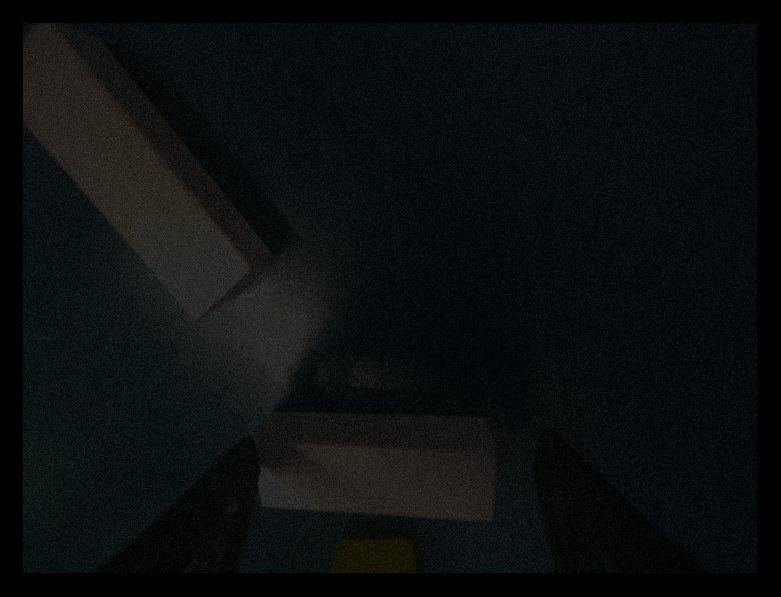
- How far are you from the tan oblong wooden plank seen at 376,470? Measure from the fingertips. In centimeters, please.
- 0.5 cm
